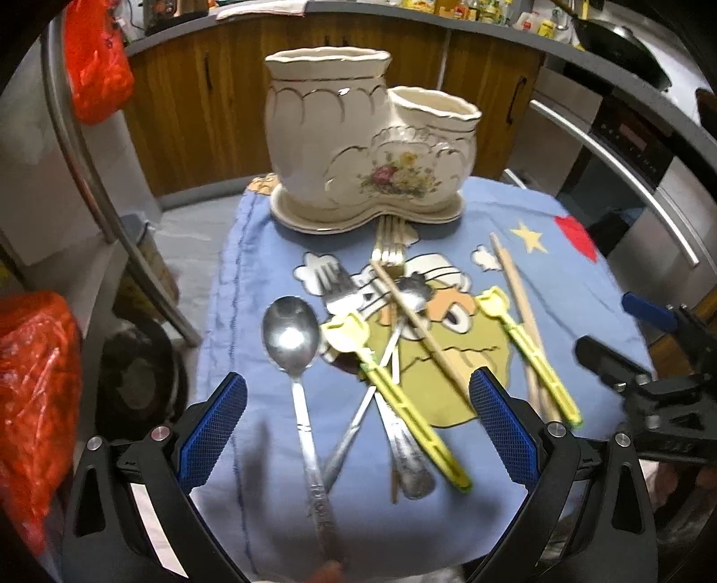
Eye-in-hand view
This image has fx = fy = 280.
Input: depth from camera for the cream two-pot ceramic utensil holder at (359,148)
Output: 16.2 centimeters.
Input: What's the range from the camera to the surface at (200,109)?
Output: 68.7 centimeters.
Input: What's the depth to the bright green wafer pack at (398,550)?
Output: The camera can't see the bright green wafer pack from here.
